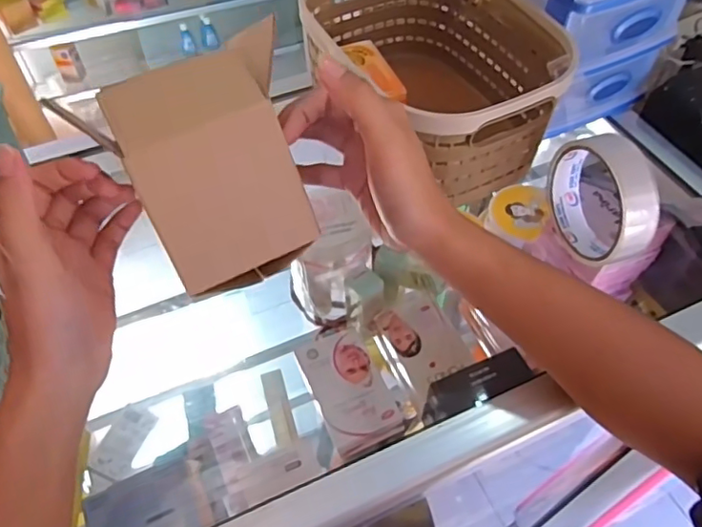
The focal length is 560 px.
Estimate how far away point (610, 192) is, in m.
0.381
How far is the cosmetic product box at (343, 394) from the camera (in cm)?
58.6
